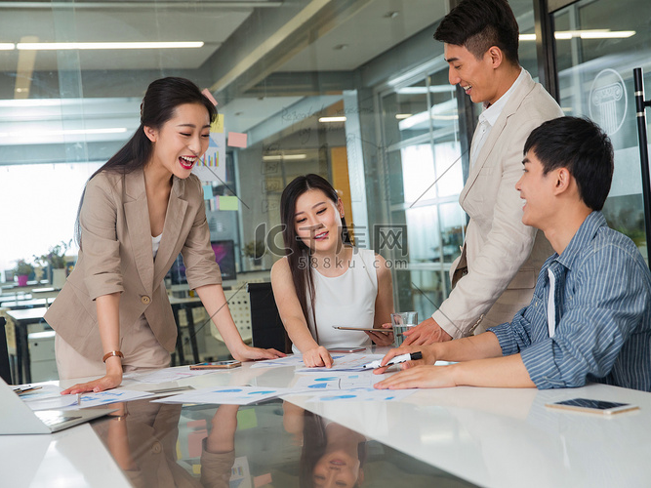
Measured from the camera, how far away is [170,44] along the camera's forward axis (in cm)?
374

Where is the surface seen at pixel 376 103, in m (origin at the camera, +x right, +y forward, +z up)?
(0.32, 4.10, 0.87)

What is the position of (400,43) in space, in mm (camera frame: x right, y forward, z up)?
(468, 4111, 1250)

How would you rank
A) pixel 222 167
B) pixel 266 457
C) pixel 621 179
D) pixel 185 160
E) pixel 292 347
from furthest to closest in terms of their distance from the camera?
pixel 222 167 → pixel 621 179 → pixel 292 347 → pixel 185 160 → pixel 266 457

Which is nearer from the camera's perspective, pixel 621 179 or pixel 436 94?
pixel 621 179

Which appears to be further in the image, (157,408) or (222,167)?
(222,167)

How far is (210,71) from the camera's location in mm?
3810

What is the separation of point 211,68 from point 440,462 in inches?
133

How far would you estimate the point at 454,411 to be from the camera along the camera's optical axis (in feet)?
3.42

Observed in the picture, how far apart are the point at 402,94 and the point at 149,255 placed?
268cm

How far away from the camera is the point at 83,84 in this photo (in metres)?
3.60

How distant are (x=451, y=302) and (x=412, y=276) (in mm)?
2654

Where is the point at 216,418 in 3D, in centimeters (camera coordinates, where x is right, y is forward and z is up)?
(-18, 111, -29)

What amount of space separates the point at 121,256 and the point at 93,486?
104 cm

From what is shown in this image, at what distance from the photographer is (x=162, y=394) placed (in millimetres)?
1362

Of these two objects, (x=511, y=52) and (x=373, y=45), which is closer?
(x=511, y=52)

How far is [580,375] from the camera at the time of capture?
1149mm

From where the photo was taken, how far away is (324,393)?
1.25m

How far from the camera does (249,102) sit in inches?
153

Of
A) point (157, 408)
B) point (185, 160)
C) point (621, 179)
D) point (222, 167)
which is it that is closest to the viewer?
point (157, 408)

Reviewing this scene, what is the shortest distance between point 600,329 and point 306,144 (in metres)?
2.99

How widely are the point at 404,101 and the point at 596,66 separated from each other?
122cm

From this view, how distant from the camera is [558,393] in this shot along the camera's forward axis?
1122 millimetres
